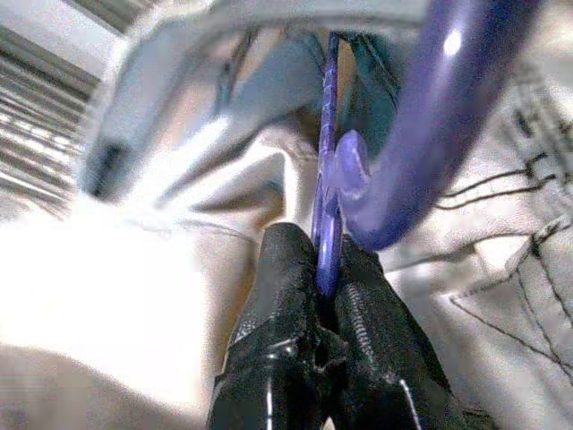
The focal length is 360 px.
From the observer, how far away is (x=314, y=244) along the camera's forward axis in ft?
0.263

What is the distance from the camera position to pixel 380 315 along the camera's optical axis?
0.203 ft

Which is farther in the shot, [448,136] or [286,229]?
[286,229]

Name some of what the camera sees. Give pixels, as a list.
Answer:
- purple hanger (421, 116)

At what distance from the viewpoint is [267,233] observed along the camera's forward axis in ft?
0.273

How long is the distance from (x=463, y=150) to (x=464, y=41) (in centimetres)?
1.4

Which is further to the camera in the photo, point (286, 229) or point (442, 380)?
point (286, 229)

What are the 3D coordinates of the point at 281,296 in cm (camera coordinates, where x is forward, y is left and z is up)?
(6.2, 0.1, -1.4)

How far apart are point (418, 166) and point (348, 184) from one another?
1.3 centimetres

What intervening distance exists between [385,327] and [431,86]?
0.125ft

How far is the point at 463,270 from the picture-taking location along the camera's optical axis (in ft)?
0.419

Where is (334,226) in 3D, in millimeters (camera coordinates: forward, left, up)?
(74, -10, -3)

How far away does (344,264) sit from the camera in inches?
2.98

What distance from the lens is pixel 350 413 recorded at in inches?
2.27

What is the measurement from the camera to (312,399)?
2.20 inches

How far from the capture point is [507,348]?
0.340 ft

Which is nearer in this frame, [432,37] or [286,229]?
[432,37]
